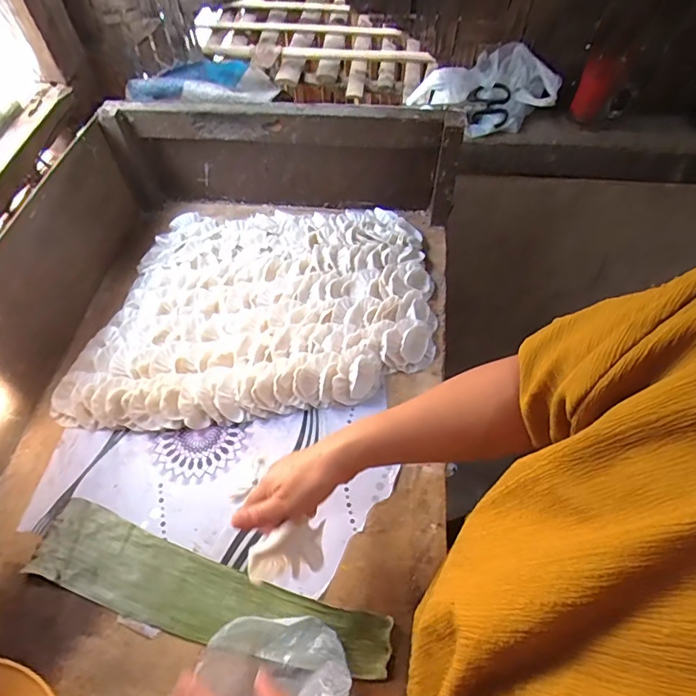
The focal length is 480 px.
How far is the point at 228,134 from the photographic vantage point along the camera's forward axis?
2.461 ft

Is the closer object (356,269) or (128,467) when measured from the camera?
(128,467)

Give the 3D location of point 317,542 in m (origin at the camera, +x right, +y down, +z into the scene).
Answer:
(-0.031, 0.198, 0.492)

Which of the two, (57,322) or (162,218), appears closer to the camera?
(57,322)

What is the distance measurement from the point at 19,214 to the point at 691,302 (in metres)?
0.717

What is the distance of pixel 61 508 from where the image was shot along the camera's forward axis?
567mm

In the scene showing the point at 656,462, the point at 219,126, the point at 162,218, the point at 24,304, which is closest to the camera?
the point at 656,462

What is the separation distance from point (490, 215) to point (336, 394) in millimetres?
547

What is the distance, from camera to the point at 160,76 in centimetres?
85.2

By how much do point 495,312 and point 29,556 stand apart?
42.17 inches

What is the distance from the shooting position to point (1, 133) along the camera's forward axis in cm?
72.5

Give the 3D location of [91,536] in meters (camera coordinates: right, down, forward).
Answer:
(-0.292, 0.215, 0.550)

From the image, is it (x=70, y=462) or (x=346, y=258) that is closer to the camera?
(x=70, y=462)

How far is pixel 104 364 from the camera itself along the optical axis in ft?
2.103

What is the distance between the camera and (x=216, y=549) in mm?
539

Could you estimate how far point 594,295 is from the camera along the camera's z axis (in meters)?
1.130

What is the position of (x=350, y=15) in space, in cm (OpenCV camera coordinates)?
(0.4, -66.0, 96.1)

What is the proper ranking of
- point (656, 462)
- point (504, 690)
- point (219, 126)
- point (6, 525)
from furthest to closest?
point (219, 126) > point (6, 525) > point (504, 690) > point (656, 462)

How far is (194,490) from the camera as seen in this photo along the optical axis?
58.2cm

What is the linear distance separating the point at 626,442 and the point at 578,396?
4.4 centimetres

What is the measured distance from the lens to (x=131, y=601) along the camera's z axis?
0.512 metres

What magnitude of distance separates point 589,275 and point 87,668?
1114 millimetres

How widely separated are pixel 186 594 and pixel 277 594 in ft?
0.324
